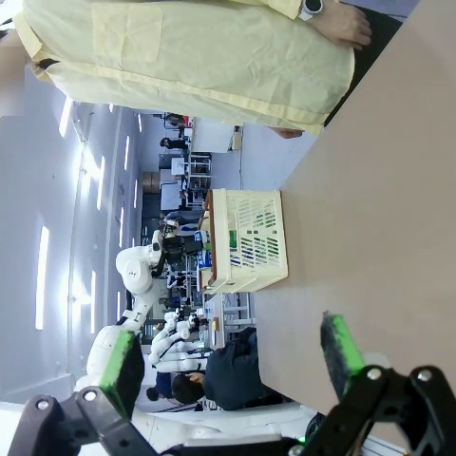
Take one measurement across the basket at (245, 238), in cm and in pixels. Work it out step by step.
Real span: about 17.7 cm
Edge pixels: (215, 241), (285, 242)
Span in pixels = sqrt((285 - 215)^2 + (242 - 241)^2) = 70 px
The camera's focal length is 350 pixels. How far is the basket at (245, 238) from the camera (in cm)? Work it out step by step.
Distance from the camera = focal length * real span / span in pixels = 350 * 17.7 / 70 = 88.5 cm
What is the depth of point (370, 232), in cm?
49.1
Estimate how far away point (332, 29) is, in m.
0.514
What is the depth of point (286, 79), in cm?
57.9
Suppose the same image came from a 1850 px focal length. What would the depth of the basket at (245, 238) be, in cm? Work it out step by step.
Distance from the camera = focal length * real span / span in pixels = 1850 * 17.7 / 70 = 467.8 cm
